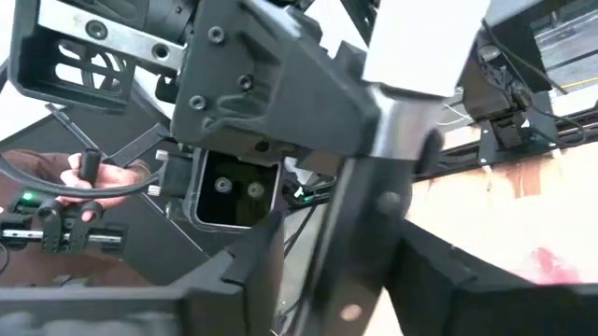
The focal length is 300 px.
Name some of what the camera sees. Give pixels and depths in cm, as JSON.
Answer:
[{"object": "blade", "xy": [421, 47], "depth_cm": 7.3}, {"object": "black handle", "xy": [375, 210], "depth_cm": 7.4}]

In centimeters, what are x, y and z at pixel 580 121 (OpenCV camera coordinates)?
(49.1, -8.1, 52.8)

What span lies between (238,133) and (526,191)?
0.55 m

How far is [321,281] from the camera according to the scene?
7.9 centimetres

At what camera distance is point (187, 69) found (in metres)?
0.10

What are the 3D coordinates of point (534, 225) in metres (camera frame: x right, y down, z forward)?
(0.339, 0.085, 0.437)

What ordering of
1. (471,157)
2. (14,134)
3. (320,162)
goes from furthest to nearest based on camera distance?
(14,134)
(471,157)
(320,162)

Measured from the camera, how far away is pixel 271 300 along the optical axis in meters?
0.08

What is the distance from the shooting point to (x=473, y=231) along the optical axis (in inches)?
19.47

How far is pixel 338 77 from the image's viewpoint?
8.5 centimetres

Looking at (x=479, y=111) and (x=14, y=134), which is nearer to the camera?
(x=479, y=111)

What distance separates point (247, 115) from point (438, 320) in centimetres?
8.7

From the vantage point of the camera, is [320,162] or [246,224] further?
[246,224]

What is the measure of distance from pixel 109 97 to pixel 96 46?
0.062 ft

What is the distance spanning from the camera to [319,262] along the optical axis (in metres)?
0.08

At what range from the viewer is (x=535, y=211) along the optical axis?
455 millimetres

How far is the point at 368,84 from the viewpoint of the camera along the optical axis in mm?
79
